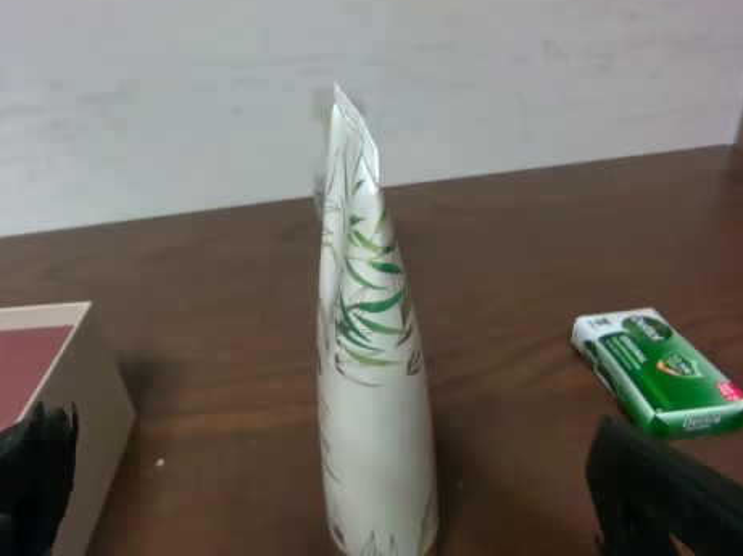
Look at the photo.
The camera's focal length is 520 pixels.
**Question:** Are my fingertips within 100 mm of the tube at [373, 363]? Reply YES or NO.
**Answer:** YES.

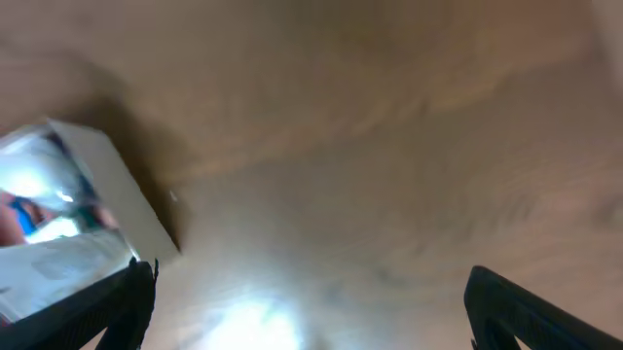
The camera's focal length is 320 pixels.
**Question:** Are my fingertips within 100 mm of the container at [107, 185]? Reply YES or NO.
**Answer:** NO.

